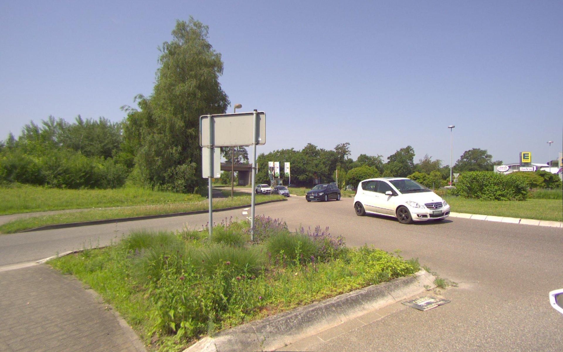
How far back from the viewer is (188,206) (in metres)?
14.7

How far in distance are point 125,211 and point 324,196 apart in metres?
16.3

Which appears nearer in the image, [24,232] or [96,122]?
[24,232]

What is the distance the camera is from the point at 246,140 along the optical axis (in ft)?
22.8

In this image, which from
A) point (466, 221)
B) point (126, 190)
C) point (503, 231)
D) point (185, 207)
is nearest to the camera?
point (503, 231)

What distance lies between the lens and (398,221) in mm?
9948

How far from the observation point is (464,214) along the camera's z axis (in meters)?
11.3

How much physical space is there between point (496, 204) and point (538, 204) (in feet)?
4.89

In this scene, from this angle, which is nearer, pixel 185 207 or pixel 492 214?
pixel 492 214

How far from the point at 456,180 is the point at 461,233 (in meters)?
12.7

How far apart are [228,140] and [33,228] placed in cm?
736

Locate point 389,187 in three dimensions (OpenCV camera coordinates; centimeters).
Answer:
(443, 37, 1209)

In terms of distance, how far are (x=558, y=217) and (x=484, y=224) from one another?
8.63 feet

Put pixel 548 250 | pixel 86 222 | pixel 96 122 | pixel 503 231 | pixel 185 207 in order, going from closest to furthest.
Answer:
pixel 548 250, pixel 503 231, pixel 86 222, pixel 185 207, pixel 96 122

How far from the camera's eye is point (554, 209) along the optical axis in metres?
11.2

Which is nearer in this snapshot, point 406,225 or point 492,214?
point 406,225

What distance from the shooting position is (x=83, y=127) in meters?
62.5

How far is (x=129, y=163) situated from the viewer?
45.6 metres

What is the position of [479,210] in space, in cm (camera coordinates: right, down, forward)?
(756, 119, 1114)

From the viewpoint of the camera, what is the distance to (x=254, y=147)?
22.5ft

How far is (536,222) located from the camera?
30.6 ft

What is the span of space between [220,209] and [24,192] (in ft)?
43.9

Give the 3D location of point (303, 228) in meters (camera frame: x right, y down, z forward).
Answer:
(0.62, 1.51, 9.12)
